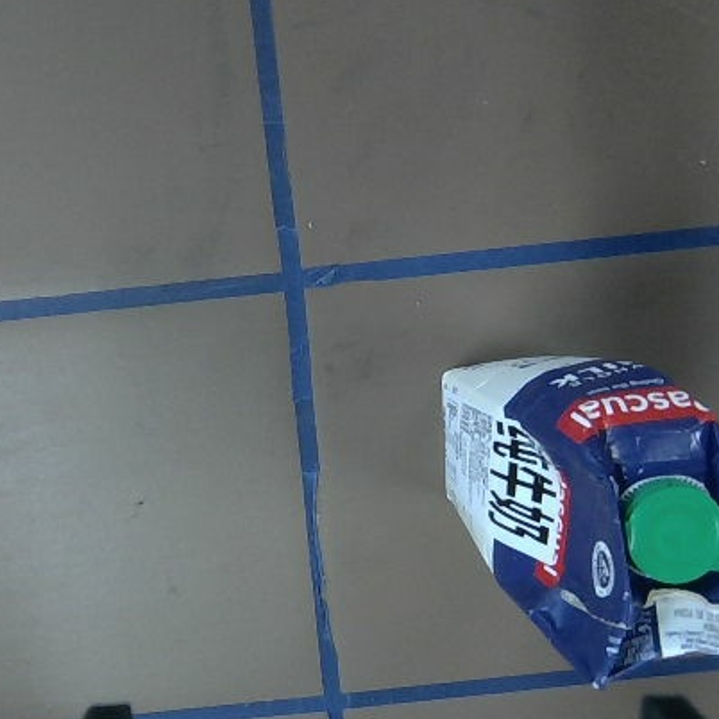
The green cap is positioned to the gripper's right.
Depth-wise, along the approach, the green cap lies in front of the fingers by 96 mm.
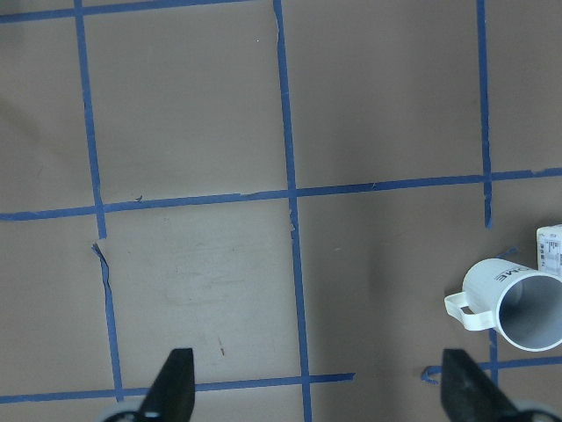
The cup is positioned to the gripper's right.
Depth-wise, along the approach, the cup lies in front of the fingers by 341 mm.
